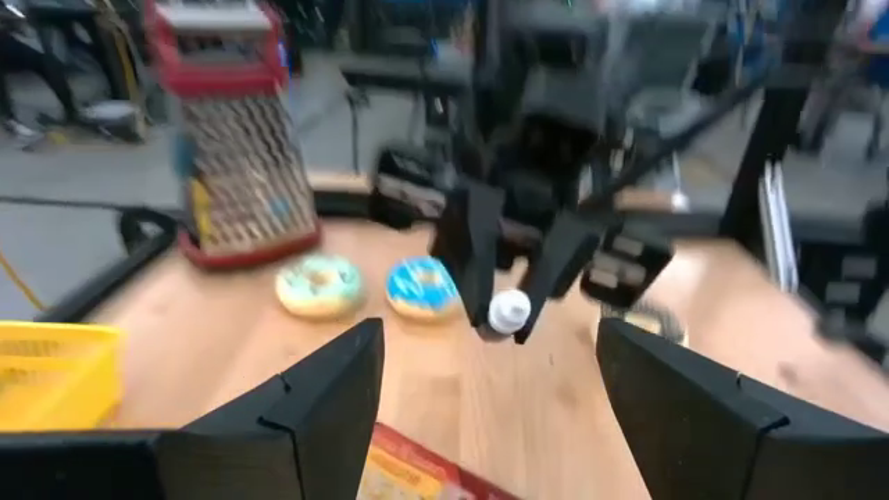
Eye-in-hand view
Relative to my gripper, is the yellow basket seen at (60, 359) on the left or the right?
Left.
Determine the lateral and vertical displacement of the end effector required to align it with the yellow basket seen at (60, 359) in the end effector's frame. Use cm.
29.1cm left, 12.5cm down.
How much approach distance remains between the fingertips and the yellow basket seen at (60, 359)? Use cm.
Approx. 17.9cm.
